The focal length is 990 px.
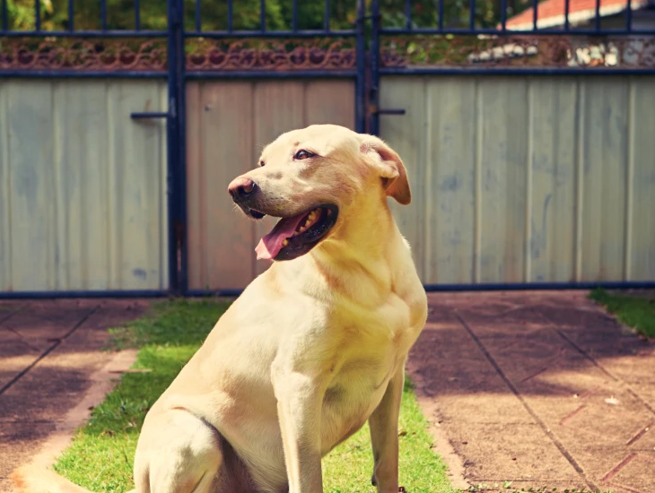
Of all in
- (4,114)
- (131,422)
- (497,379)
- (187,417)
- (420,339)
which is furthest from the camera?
(4,114)

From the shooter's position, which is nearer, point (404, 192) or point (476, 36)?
point (404, 192)

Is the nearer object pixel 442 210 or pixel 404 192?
pixel 404 192

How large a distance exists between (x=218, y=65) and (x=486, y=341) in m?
3.33

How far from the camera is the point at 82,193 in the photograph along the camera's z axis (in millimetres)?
8415

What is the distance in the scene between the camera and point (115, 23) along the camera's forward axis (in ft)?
53.0

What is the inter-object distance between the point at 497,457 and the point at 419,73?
4598 millimetres

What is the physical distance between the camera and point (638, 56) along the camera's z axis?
854 cm

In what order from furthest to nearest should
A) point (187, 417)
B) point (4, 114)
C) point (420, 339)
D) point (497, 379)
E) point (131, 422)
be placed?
point (4, 114), point (420, 339), point (497, 379), point (131, 422), point (187, 417)

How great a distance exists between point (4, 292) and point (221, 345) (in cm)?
552

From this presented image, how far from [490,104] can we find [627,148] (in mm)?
1236

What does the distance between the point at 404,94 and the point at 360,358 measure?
5.44 meters

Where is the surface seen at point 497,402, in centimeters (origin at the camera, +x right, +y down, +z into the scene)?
(92, 85, 538)

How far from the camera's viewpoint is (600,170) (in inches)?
336

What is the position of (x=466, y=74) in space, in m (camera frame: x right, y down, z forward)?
(1.16, -1.44, 8.41)

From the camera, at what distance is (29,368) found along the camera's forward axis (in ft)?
20.2

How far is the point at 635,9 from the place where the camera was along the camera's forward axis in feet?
38.6

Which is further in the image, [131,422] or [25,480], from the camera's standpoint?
[131,422]

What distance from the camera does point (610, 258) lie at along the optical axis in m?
8.57

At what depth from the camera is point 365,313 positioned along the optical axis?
3209mm

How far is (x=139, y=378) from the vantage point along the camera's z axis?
5.73 metres

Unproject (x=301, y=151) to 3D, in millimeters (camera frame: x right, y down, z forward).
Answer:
(-81, -297, 3128)

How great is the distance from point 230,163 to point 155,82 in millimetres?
915
